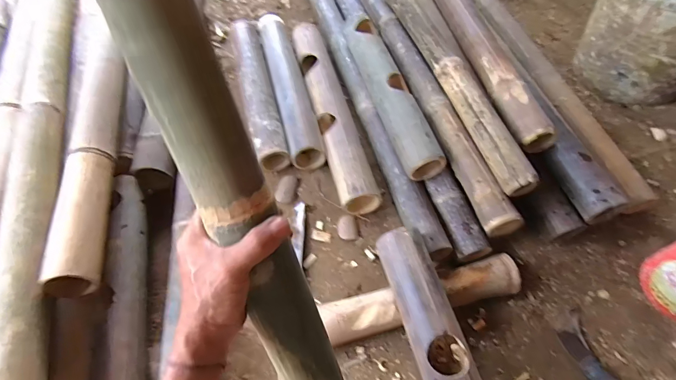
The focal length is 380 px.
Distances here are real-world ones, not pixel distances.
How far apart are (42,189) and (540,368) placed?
36.81 inches

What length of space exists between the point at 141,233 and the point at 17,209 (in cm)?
19.9

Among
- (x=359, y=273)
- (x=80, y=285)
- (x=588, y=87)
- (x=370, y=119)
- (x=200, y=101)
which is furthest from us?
(x=588, y=87)

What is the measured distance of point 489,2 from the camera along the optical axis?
1038mm

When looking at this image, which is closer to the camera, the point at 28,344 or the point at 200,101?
the point at 200,101

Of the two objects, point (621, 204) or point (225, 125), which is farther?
point (621, 204)

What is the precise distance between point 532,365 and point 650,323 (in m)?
0.23

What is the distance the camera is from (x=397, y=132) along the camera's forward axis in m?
0.77

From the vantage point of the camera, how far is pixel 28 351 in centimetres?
54.2

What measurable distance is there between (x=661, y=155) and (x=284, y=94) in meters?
0.86

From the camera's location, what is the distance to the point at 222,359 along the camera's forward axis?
0.999 ft

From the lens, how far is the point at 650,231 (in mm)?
760

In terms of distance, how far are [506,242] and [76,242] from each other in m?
0.77

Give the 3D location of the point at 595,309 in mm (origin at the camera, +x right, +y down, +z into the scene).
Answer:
(469, 219, 699)

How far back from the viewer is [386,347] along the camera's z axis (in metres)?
0.68

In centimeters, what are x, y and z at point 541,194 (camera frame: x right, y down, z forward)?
(39.3, 0.9, 73.9)

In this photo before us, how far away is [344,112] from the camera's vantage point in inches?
34.80

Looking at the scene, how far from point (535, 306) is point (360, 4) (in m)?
0.88

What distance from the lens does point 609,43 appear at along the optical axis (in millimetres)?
867

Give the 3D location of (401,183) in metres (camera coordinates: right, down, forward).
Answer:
(0.129, -0.013, 0.781)

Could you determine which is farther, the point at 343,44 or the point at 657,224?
the point at 343,44

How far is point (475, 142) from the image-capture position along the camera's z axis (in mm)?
736

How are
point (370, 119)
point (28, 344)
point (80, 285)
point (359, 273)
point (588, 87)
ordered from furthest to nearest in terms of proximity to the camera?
1. point (588, 87)
2. point (370, 119)
3. point (359, 273)
4. point (80, 285)
5. point (28, 344)
